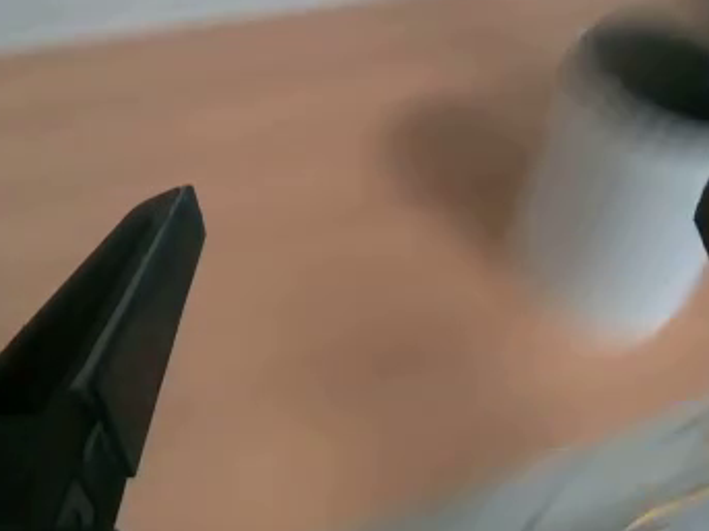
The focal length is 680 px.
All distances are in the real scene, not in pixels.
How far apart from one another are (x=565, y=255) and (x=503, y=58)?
0.331 meters

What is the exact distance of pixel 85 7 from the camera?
0.712 m

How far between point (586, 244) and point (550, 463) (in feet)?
0.485

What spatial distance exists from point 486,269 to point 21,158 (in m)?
0.407

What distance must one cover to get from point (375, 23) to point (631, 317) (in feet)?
1.497

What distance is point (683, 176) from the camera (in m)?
0.373

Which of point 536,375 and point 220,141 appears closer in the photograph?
point 536,375

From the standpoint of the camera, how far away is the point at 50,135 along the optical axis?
2.034 feet

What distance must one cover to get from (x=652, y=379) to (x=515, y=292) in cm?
11.9

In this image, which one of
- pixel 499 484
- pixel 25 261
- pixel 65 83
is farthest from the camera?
pixel 65 83

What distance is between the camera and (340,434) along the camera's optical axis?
0.455 m

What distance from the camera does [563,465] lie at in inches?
17.60

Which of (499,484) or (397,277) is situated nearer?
(499,484)

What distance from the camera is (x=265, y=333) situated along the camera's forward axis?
50.1 cm

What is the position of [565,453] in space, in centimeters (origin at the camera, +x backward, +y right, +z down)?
(-45.3, 14.1, 12.6)

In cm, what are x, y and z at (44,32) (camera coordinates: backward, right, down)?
(-71.4, -31.9, -24.1)

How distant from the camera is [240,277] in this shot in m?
0.531

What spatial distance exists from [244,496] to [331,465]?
0.056 m

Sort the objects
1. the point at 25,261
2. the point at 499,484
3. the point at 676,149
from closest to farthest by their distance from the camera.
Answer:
the point at 676,149
the point at 499,484
the point at 25,261

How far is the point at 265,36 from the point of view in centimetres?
73.3

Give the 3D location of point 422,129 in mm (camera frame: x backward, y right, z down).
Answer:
(-651, 66, -131)

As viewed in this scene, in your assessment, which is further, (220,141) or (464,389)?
(220,141)

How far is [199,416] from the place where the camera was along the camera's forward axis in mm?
460
